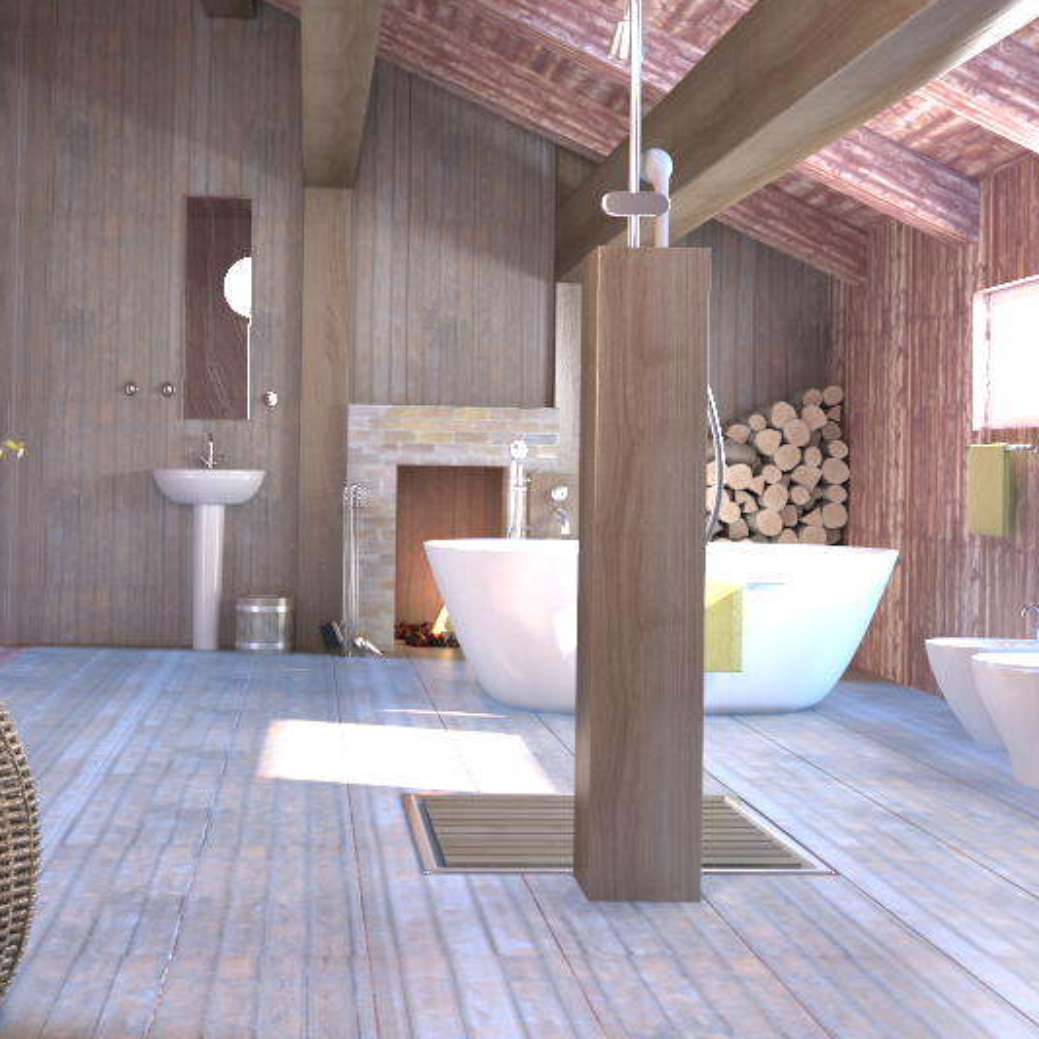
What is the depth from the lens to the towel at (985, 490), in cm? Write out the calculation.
Edges: (988, 444), (987, 535)
True size across the line of sight ≈ 36.1 cm
Size in pixels = sqrt((988 - 987)^2 + (535 - 444)^2) = 91 px
Focal length ≈ 1730 px
Distance = focal length * true size / size in pixels = 1730 * 36.1 / 91 = 686.3 cm
